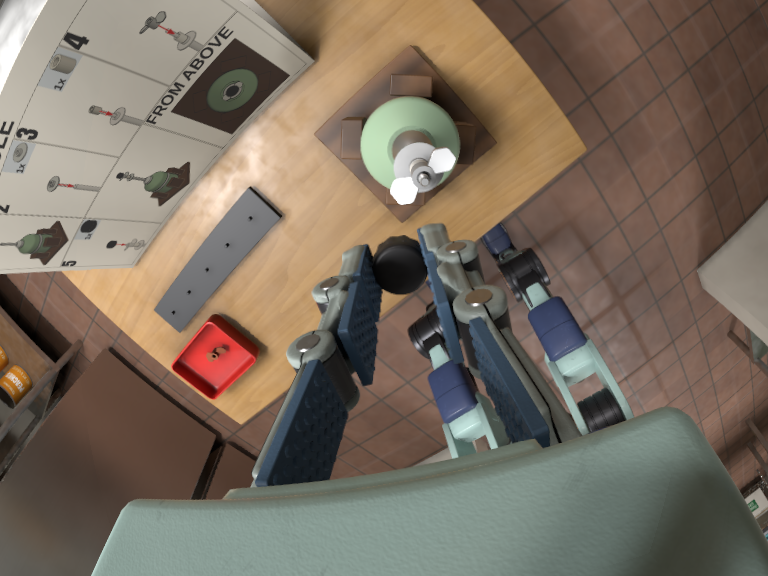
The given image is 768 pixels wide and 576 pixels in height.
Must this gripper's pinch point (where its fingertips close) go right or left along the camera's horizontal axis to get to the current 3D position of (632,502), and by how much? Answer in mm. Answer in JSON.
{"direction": "right", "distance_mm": 19}

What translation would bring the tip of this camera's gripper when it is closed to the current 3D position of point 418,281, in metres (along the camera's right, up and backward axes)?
(0.008, -0.002, -0.007)

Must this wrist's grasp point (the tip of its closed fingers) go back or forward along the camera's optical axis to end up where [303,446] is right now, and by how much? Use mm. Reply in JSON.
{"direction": "back", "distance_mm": 79}

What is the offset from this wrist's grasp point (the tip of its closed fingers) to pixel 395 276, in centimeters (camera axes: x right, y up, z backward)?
(-0.2, 0.0, -0.6)

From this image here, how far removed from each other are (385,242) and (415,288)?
25 mm

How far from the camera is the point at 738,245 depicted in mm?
1213

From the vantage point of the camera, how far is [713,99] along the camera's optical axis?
1009mm

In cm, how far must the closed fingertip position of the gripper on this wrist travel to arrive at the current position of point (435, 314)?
75.3

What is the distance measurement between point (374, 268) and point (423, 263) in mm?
22

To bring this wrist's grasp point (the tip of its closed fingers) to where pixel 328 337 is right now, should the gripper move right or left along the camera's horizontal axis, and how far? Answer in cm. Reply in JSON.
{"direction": "left", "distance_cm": 2.4}

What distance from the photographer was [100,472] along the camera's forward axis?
1161 millimetres

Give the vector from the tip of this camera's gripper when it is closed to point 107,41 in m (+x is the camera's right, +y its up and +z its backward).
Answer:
(-0.236, 0.199, -0.052)

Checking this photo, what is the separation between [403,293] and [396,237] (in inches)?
1.03

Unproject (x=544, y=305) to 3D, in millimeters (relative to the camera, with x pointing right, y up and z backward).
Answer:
(324, -35, -746)

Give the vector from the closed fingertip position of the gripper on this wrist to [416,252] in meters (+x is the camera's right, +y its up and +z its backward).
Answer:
(0.007, 0.011, -0.001)

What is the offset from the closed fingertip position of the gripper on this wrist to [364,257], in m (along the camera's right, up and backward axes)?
(-0.016, 0.008, -0.001)

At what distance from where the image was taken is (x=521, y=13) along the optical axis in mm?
959

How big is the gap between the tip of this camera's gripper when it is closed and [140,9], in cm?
30.5

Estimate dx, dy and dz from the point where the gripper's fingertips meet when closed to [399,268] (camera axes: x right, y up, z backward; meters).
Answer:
(0.000, 0.004, -0.005)

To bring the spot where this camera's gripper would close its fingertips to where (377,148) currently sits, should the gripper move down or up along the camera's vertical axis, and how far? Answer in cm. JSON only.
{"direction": "up", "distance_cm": 12.2}
